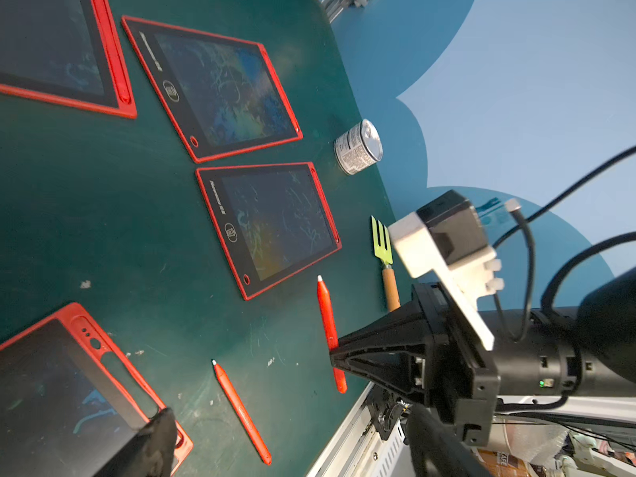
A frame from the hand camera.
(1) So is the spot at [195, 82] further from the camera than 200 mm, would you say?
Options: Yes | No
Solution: Yes
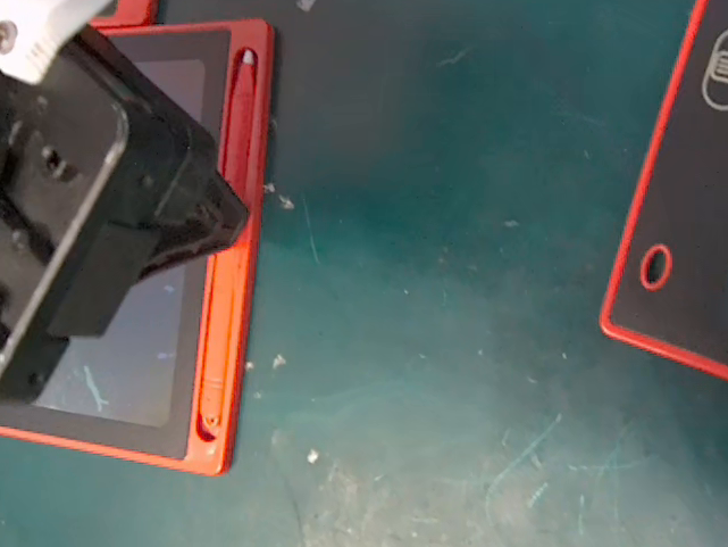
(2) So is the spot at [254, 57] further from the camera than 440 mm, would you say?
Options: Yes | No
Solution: No
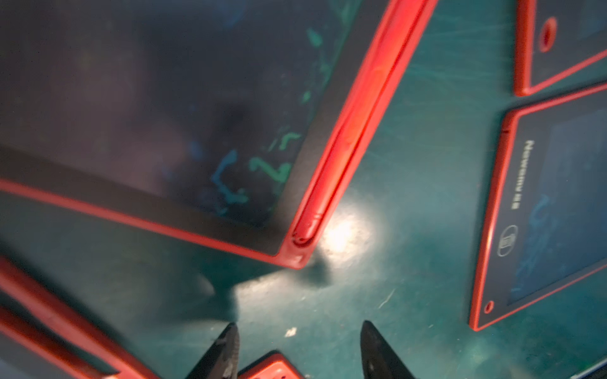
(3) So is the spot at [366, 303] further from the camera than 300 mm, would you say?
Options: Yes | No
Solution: No
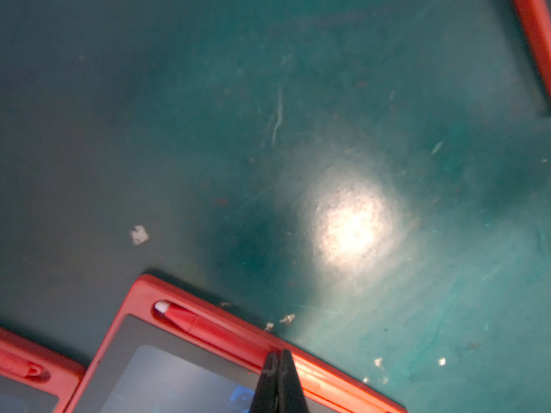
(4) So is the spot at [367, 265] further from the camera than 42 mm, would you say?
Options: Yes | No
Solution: Yes
